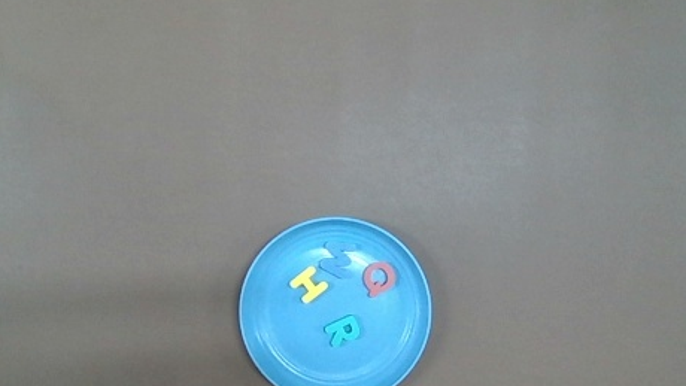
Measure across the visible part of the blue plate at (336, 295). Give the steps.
Real size ~ 19.7 cm
Edges: (239, 312), (430, 312)
Size in the image = 430 - 239 = 191 px
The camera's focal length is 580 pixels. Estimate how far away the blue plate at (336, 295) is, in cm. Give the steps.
Distance = focal length * real size / size in the image = 580 * 19.7 / 191 = 59.8 cm
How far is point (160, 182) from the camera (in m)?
0.61
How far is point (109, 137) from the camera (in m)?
0.61
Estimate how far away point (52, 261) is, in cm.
61.6
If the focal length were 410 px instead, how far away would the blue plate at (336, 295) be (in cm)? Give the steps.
Distance = focal length * real size / size in the image = 410 * 19.7 / 191 = 42.3 cm
